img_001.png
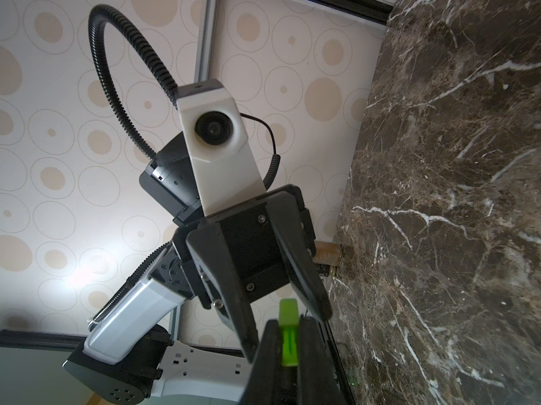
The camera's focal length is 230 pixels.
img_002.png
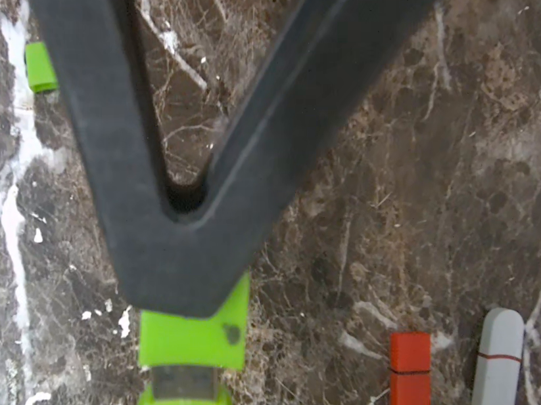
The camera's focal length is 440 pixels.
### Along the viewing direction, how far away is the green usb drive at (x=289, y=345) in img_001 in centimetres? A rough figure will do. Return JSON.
{"value_cm": 9}

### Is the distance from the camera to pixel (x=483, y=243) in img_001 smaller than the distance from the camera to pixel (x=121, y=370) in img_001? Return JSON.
{"value": true}

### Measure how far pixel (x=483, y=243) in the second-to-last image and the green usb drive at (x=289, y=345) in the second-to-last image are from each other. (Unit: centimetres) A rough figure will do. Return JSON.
{"value_cm": 24}

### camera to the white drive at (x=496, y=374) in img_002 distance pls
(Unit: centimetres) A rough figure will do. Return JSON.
{"value_cm": 23}

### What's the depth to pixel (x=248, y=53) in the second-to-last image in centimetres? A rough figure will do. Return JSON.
{"value_cm": 58}

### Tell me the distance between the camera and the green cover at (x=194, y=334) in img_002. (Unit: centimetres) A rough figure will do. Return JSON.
{"value_cm": 7}

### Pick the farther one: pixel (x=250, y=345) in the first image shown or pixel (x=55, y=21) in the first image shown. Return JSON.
{"value": "pixel (x=55, y=21) in the first image shown"}

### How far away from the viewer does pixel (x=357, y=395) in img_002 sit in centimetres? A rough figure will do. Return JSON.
{"value_cm": 22}

